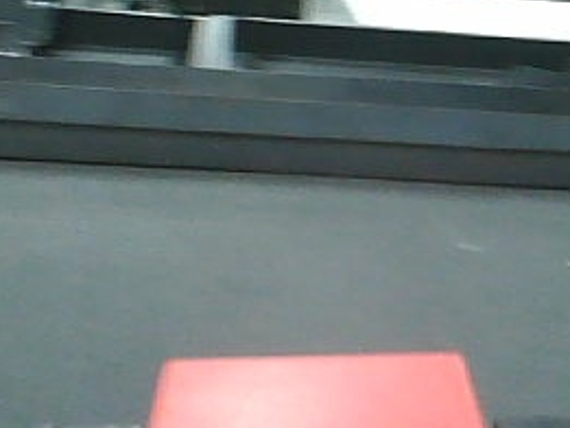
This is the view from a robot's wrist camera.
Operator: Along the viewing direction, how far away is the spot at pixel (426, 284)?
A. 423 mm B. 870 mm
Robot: B
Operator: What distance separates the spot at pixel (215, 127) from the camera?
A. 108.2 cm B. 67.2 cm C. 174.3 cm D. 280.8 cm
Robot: A
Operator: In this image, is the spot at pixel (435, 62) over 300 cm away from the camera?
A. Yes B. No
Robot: B
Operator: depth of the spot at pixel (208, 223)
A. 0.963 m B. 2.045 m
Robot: A
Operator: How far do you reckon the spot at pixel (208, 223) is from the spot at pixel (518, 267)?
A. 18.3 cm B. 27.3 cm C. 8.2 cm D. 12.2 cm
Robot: B
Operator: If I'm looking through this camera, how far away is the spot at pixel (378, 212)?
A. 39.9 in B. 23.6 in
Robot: A
